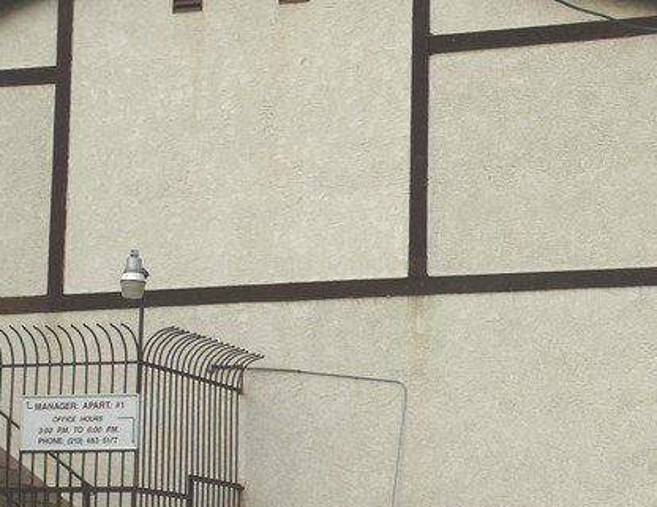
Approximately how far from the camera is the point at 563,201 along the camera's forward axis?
16286mm

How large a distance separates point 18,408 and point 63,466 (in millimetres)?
1125

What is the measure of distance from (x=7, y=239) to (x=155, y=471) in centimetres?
365

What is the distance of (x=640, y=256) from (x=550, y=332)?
1063 mm

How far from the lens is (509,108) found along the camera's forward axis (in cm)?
1666

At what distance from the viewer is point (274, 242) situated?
1730 centimetres

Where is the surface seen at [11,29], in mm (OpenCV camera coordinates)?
(-3356, -2373, 18837)

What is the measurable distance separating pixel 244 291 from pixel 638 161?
4038 mm

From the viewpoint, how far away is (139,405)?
15.2 meters

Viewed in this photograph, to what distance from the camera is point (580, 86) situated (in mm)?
16448

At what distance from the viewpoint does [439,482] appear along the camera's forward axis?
16139 mm

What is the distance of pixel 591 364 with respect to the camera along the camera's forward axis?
15858 millimetres

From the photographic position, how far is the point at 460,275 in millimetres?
16497

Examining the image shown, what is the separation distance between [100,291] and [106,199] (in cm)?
95

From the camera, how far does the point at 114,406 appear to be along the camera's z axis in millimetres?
15318

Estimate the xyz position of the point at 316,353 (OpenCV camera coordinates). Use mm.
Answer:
(-114, 954, 16851)

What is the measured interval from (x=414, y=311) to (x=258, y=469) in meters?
2.15

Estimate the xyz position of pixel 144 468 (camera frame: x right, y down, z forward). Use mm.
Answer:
(-1667, 1944, 15880)
